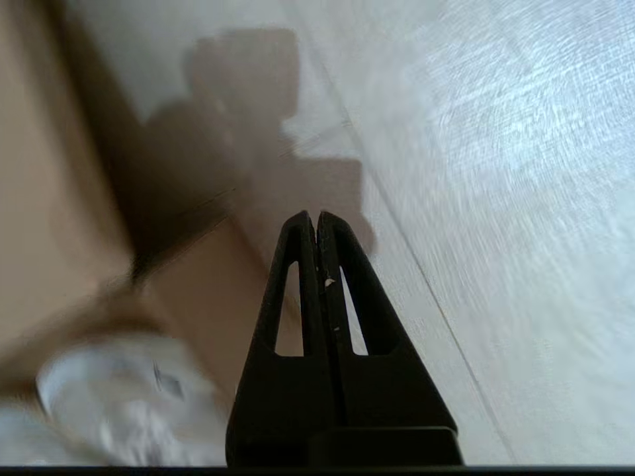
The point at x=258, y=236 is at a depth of 312 mm.
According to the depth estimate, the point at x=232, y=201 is 309 mm from the camera.
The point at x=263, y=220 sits 310 mm from the camera.
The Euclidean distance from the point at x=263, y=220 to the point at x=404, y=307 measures 119 mm.
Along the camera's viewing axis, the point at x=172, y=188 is 310 mm out.
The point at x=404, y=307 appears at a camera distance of 313 mm.
